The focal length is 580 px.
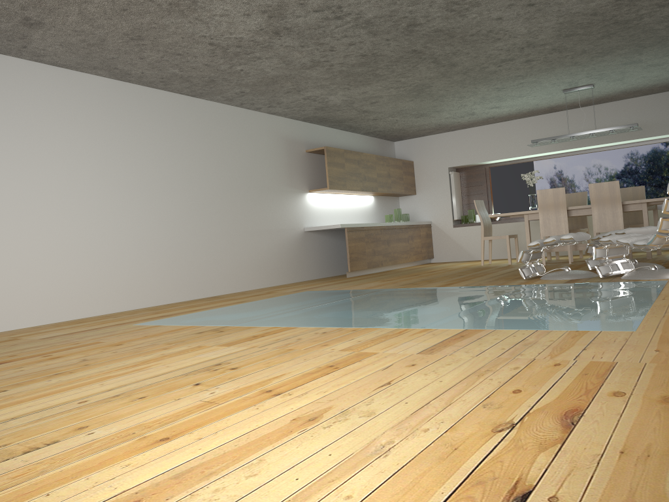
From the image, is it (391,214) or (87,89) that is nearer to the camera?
(87,89)

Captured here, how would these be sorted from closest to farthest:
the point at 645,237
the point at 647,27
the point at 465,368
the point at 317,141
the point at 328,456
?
1. the point at 328,456
2. the point at 465,368
3. the point at 645,237
4. the point at 647,27
5. the point at 317,141

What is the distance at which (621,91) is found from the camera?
8681 mm

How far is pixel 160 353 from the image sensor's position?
3188mm

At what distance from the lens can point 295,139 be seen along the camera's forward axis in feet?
28.8

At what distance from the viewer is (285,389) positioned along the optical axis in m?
2.14

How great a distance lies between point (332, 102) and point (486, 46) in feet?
8.14

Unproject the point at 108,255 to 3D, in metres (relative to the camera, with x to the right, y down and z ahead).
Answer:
(-2.31, 0.22, 5.92)

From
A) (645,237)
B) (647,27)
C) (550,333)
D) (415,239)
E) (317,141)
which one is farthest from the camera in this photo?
(415,239)

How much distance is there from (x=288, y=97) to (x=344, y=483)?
6625 millimetres

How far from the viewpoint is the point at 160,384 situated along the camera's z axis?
2397 millimetres

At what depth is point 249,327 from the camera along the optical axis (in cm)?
397

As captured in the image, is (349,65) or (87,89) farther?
(349,65)

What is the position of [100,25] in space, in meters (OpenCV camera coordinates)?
(-1.91, -1.69, 4.72)

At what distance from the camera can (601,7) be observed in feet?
17.1

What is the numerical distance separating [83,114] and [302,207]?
370cm

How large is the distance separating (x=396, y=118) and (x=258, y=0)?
201 inches

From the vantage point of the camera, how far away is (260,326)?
3.96 meters

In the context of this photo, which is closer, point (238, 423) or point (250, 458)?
point (250, 458)

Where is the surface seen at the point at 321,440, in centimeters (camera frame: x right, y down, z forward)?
(-3, 55, 155)

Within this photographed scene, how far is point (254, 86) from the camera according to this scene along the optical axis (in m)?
6.85

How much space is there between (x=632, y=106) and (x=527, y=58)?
144 inches

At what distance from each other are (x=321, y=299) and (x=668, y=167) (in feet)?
22.8
